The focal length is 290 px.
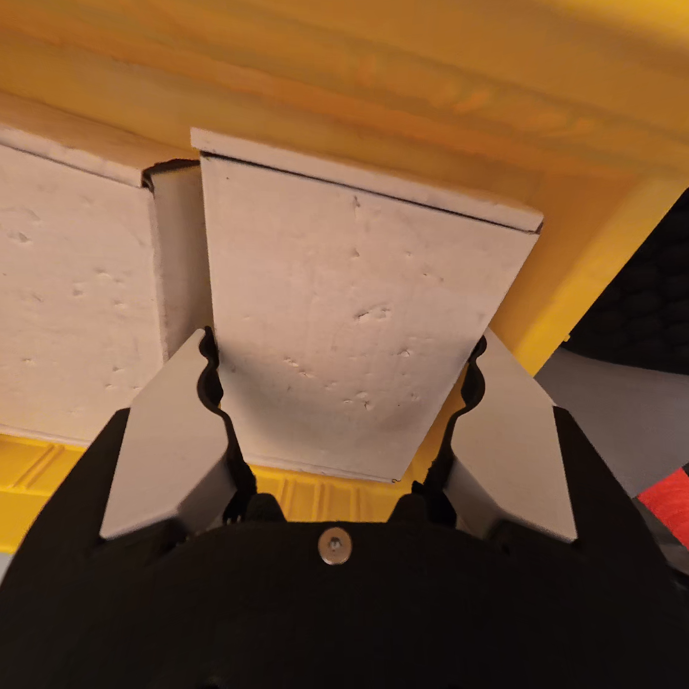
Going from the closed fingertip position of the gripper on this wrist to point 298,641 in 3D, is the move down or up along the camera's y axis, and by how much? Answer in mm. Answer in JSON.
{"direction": "down", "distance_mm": 56}

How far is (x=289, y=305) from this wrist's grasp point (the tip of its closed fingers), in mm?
48

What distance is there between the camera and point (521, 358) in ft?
0.42

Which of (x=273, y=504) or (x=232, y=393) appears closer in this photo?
(x=273, y=504)

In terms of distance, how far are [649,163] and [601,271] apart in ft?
0.12

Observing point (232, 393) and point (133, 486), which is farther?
point (232, 393)

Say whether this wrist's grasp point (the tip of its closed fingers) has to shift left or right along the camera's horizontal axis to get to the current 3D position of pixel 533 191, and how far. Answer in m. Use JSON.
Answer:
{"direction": "right", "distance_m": 0.084}

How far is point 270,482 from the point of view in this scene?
18.2 centimetres

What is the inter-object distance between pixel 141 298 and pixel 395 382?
10.8cm

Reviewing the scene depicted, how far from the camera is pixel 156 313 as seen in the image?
11.4 cm

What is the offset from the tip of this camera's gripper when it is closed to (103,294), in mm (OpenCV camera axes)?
(-91, -5, -43)

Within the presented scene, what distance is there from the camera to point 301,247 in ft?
0.32

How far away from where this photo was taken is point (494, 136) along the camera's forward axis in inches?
3.41

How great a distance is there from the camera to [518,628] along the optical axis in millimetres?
41

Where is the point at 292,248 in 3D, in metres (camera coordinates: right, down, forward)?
(-0.018, -0.032, 0.097)

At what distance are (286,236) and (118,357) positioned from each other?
0.316 ft

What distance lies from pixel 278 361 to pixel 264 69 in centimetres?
9.4

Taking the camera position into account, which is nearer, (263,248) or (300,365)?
(263,248)

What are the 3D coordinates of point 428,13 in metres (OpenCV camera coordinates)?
(0.012, -0.048, 0.042)

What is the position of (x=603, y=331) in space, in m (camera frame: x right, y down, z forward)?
(0.139, -0.007, 0.155)

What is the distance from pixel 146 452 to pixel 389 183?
9.8cm

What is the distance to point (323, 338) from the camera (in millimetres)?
117

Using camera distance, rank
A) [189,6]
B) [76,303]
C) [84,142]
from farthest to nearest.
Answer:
[76,303], [84,142], [189,6]

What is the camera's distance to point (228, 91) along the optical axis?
116mm

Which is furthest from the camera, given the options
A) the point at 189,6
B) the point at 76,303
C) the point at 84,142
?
the point at 76,303

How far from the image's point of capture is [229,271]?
0.10 meters

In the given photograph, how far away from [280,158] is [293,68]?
0.78 inches
